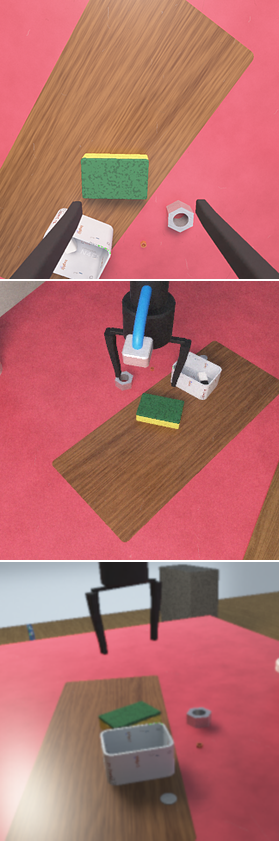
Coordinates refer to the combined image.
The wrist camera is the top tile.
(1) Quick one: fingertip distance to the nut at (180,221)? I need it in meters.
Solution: Approx. 0.182 metres.
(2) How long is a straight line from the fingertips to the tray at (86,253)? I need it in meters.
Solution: Approx. 0.232 metres.
